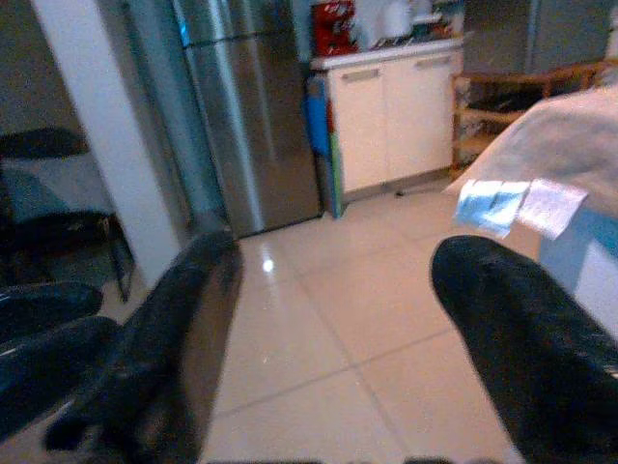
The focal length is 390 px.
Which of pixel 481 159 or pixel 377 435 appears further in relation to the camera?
pixel 377 435

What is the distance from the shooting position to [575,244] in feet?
1.453

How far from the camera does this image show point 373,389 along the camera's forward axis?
3.170 ft

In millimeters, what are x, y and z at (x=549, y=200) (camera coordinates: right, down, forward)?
(265, -29, 430)

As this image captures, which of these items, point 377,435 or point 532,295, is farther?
point 377,435

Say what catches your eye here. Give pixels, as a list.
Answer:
- steel fridge [246,116]

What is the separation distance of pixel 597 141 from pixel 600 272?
0.142m

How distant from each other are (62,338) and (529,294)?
12.7 cm

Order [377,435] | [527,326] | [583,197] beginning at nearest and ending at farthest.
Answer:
[527,326] → [583,197] → [377,435]

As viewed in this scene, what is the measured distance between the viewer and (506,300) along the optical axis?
0.075 meters

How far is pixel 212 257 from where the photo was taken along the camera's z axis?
0.277 feet

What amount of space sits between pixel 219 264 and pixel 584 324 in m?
0.067

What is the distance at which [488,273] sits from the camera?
0.080 meters

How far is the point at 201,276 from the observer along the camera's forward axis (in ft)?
0.248

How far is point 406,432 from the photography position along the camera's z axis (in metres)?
0.861

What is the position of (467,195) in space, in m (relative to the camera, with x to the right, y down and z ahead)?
(0.199, -0.040, 0.491)

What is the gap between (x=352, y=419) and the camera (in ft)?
2.968

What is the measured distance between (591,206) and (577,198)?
0.015m
